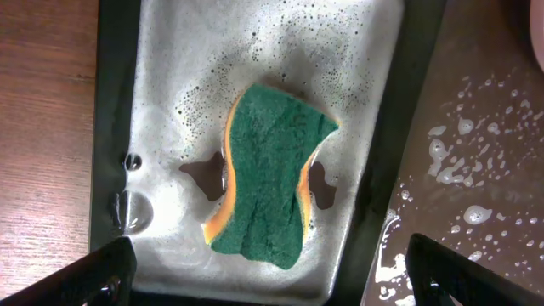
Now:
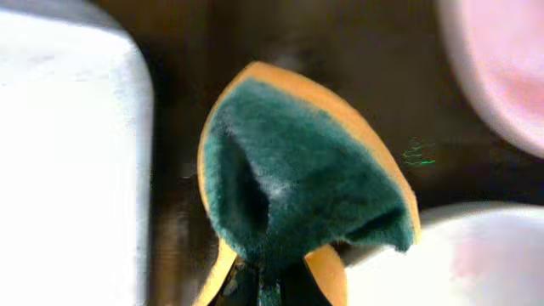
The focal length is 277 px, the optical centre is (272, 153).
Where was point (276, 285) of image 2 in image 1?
on the gripper
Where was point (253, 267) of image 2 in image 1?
on the gripper
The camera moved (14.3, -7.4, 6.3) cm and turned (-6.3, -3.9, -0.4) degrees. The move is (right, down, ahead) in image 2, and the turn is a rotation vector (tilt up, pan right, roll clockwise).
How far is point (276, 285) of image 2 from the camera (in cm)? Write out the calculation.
In image 1: it moves with the camera, so can't triangulate
Depth ~ 6.3 cm
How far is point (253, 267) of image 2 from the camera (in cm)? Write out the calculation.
In image 1: it moves with the camera, so can't triangulate
Depth ~ 7.1 cm
